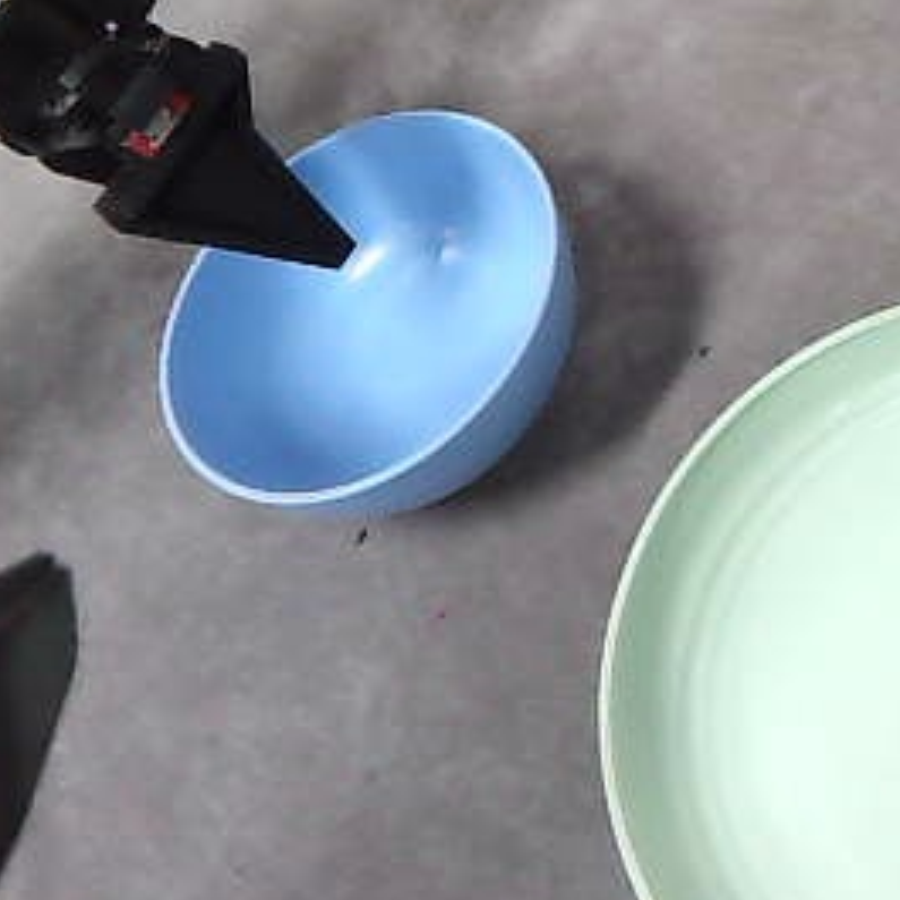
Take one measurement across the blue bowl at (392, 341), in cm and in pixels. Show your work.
Physical size ≈ 13.1 cm
Edge pixels: (226, 490), (534, 160)
Size in the image = √((534 - 226)² + (490 - 160)²) = 451 px
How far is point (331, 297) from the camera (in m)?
0.506
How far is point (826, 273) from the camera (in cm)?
46.1
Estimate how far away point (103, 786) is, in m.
0.462
